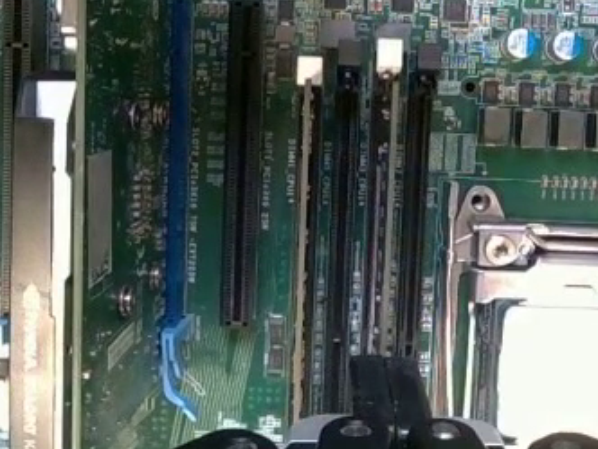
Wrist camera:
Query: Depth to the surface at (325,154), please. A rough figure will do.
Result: around 0.20 m
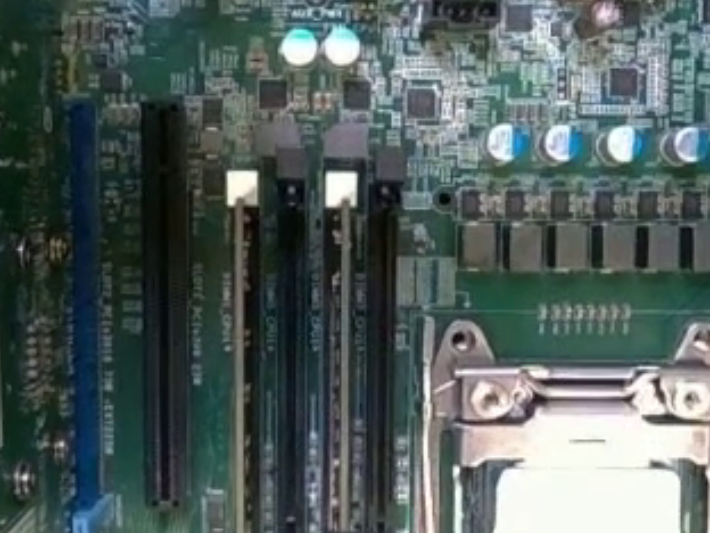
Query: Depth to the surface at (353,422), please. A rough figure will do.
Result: around 0.20 m
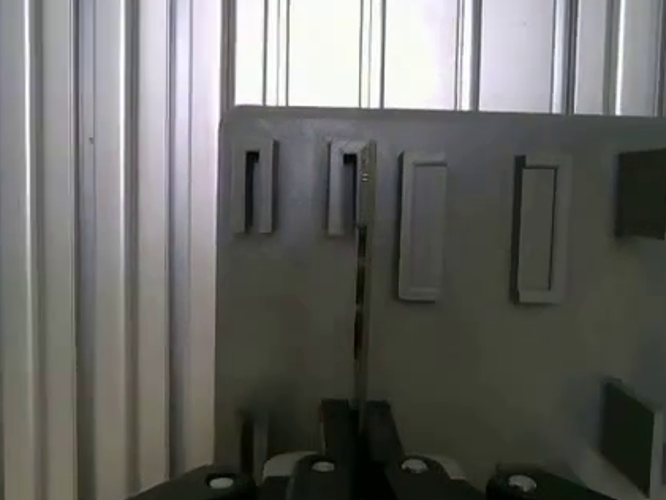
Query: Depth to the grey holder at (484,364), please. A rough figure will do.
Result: around 0.26 m
